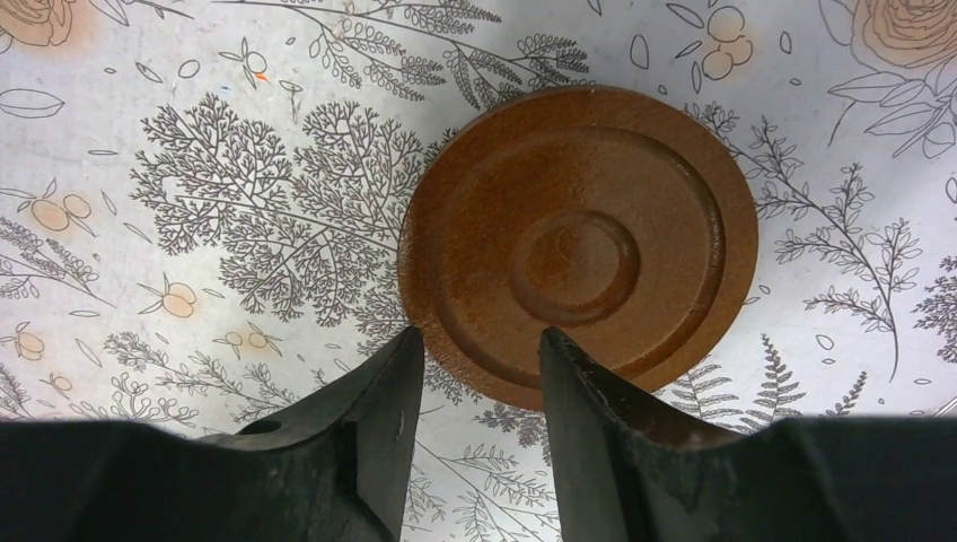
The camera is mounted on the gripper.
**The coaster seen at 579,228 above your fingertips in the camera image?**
yes

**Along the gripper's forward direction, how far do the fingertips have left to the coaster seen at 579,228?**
approximately 1 in

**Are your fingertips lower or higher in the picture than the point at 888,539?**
higher

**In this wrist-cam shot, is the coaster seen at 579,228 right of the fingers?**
yes

